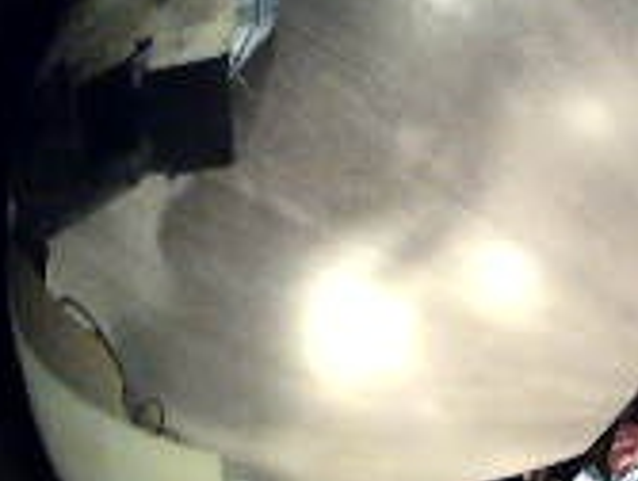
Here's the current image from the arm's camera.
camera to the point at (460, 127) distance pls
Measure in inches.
roughly 6.6 in

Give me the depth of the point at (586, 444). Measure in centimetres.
roughly 25.5 cm

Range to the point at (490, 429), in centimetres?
roughly 24.7 cm

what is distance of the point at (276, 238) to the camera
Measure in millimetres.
roughly 209 mm

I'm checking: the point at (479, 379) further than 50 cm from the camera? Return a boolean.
false

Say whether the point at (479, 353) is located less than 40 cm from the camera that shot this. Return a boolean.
true

